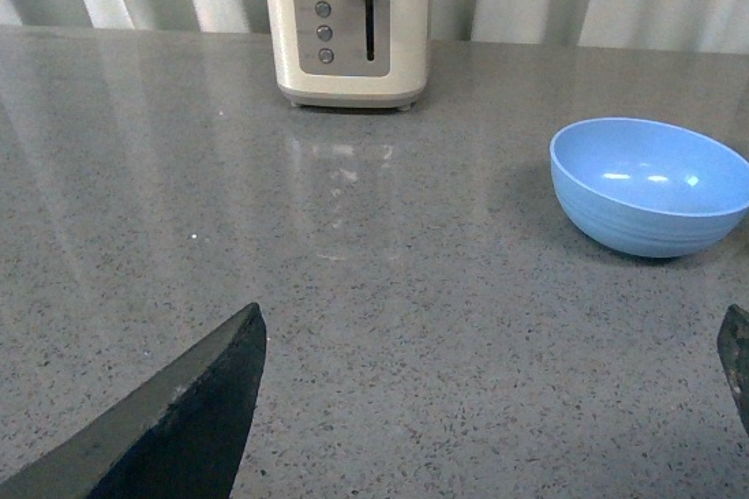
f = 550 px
Question: How much further along its pointing direction must the tool tip go to reach the level of the blue bowl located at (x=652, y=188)? In metres, please.
Answer: 0.283 meters

Question: Where's the blue bowl relative to the claw, left or right?
Answer: Right

